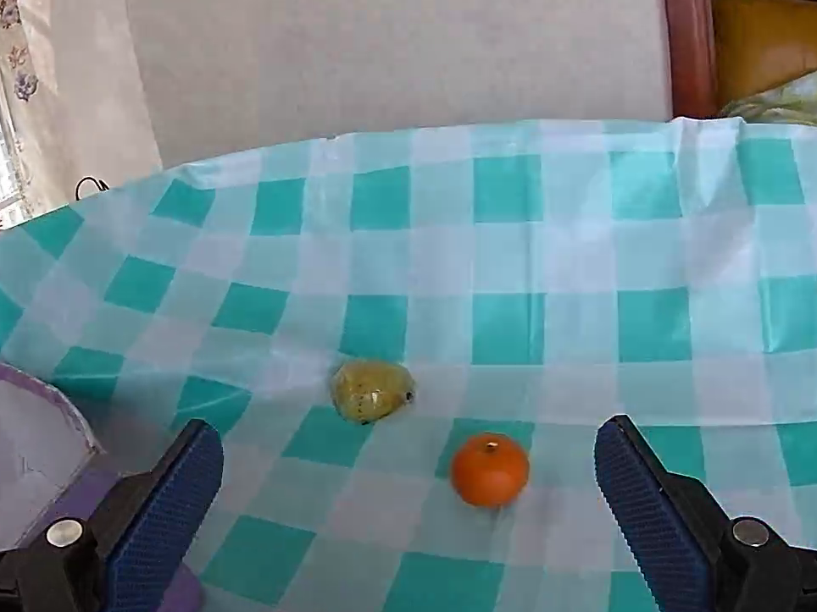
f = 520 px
Q: To move the orange @ 490,468 onto the spot of the yellow-green fruit @ 367,388 by the shortest path, which way does it go in the image, right or left? Format: JSON
A: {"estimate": "left"}
Q: Taking x as the pixel column, increasing rightward, which object would argmax over x return: the yellow-green fruit @ 367,388 or the orange @ 490,468? Format: JSON
A: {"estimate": "the orange"}
